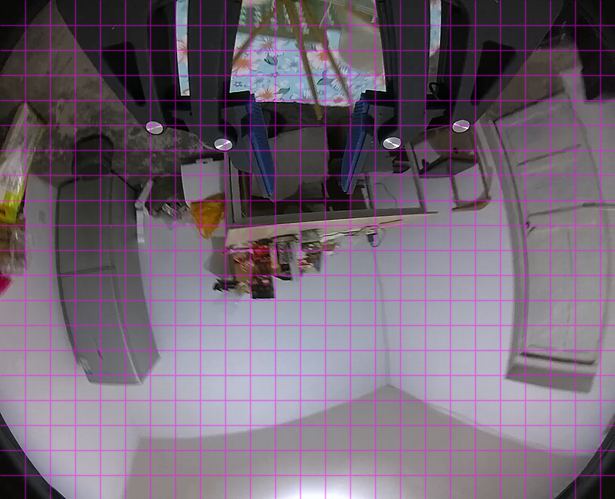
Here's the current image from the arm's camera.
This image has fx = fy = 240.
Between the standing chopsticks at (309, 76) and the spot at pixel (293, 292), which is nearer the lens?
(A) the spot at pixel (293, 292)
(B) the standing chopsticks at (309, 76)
B
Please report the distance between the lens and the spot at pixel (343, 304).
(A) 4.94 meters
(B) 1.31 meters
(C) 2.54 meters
C
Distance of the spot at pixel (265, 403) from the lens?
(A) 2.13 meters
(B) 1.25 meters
A
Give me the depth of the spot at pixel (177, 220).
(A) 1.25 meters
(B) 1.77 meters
B
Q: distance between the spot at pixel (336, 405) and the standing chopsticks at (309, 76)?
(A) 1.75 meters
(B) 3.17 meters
B
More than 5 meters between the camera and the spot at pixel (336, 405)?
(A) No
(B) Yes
A
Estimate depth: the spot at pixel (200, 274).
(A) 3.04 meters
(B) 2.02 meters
B
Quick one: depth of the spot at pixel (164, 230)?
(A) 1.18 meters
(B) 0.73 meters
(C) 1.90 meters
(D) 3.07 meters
C
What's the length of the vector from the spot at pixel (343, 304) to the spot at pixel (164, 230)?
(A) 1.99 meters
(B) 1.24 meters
A
